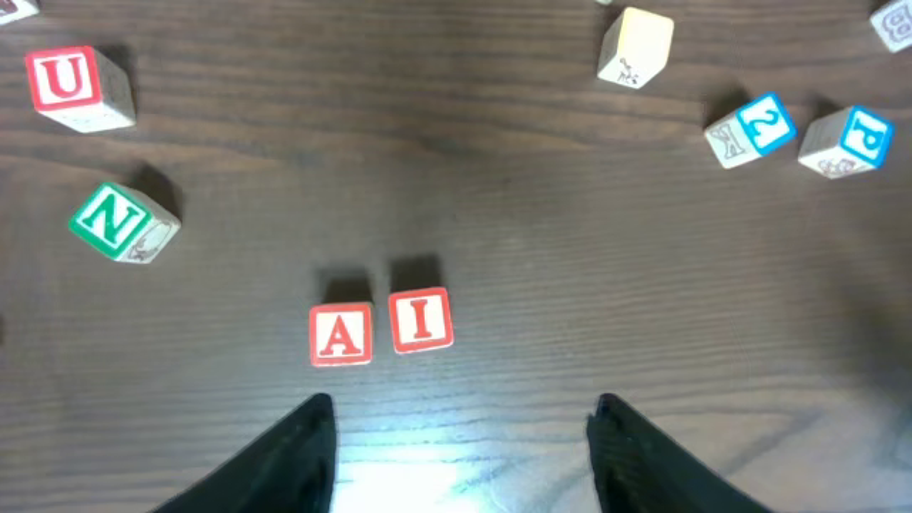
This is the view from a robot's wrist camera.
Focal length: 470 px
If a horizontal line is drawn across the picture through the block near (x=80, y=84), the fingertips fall below it.
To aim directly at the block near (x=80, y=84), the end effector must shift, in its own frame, up.
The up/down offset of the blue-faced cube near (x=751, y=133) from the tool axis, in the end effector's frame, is 2.0 cm up.
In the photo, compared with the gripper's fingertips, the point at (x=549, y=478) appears lower.
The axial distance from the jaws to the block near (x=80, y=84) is 16.6 cm.
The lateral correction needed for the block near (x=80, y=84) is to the left.
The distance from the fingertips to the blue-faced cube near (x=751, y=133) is 25.9 cm.
